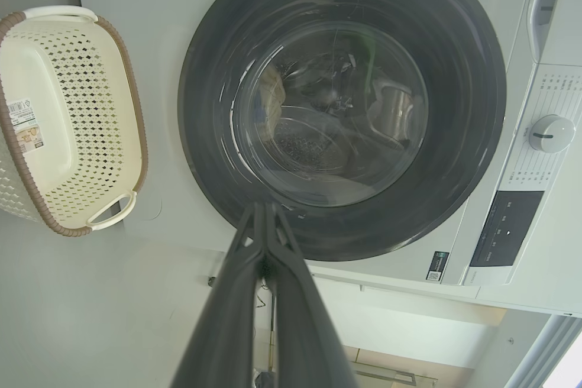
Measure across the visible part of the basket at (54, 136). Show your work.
Actual size ≈ 28.3 cm
Opposite edges: (13, 13), (86, 233)
Size in the image = √((86 - 13)² + (233 - 13)²) = 232 px
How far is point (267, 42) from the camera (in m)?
0.441
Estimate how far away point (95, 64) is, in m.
0.447
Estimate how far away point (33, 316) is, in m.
0.472
